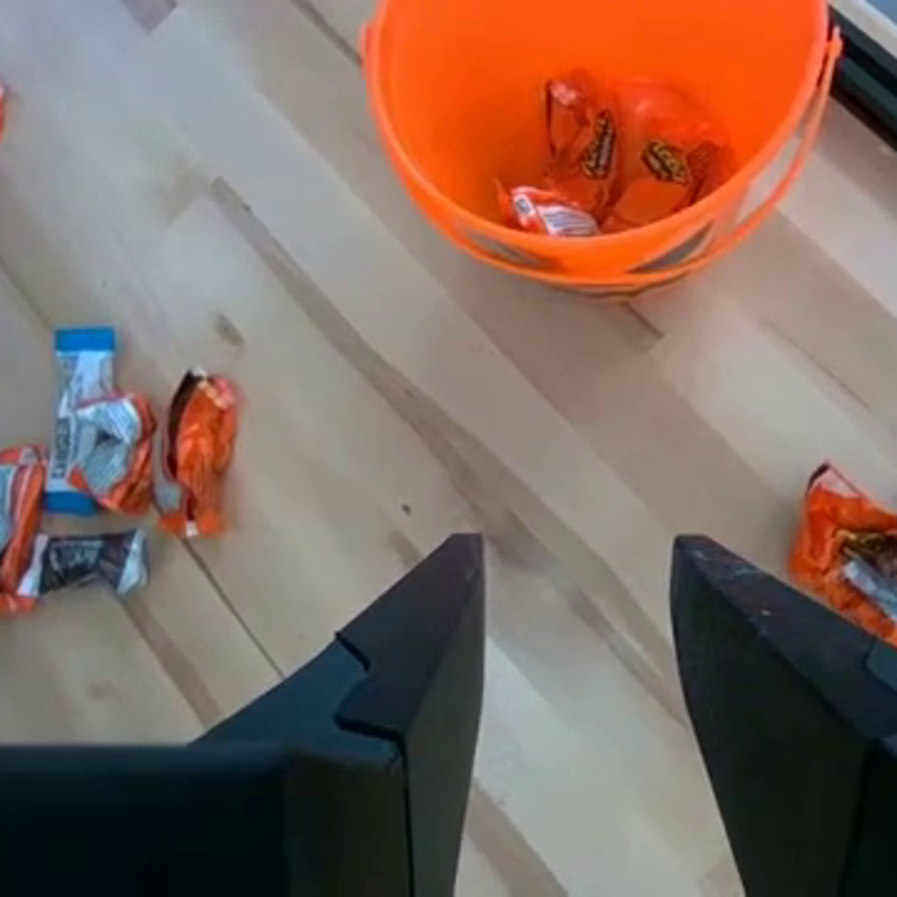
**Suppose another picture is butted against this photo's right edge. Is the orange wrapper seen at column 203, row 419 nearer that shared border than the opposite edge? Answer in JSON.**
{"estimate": "no"}

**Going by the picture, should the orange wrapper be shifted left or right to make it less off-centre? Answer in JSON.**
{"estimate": "right"}

